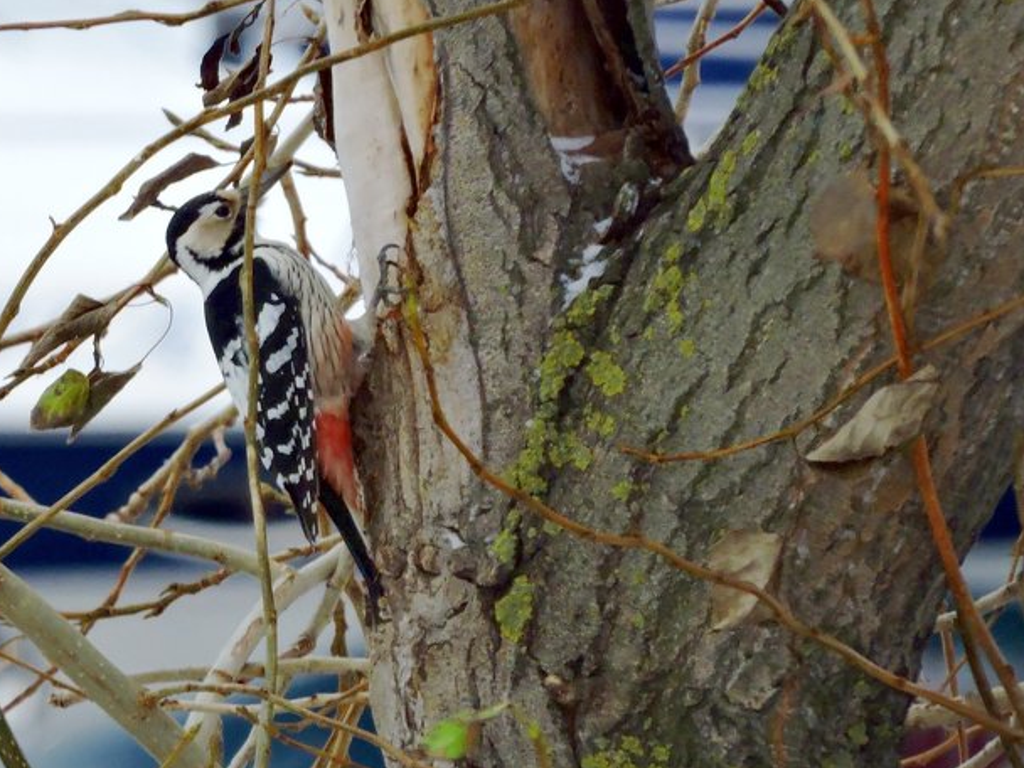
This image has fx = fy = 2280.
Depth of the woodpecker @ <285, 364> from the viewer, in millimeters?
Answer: 1170 mm
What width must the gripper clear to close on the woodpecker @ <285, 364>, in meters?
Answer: 0.069 m
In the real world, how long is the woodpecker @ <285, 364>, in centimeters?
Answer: 23.1 cm
